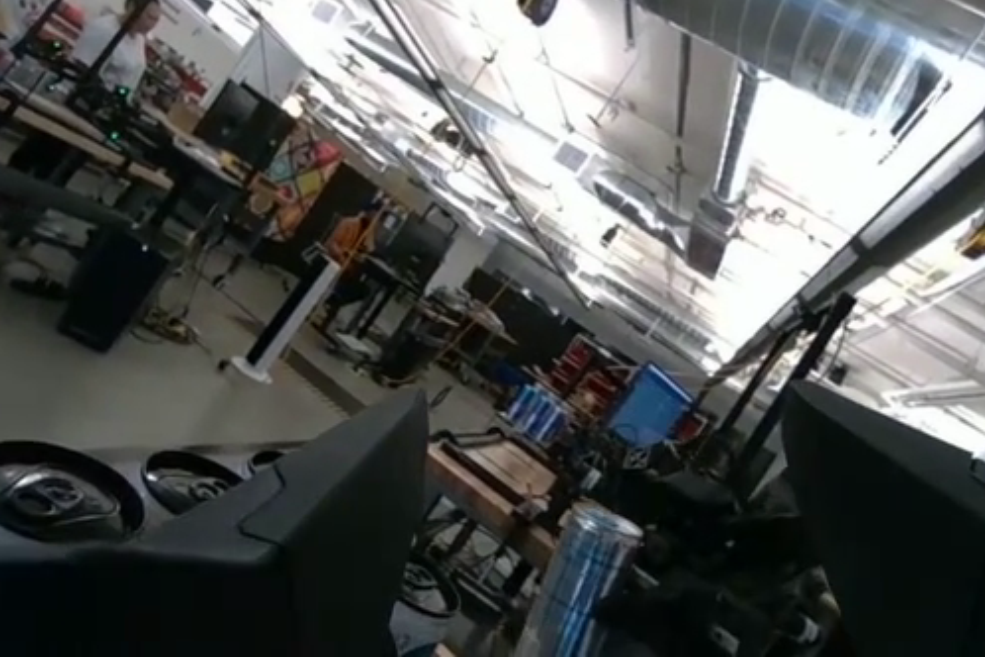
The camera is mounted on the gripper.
* **tool tip to the can seen at [28, 491] along axis:** 7.0 cm
* **the can seen at [28, 491] alignment move from the gripper axis:** Left 17.2 cm; down 6.7 cm
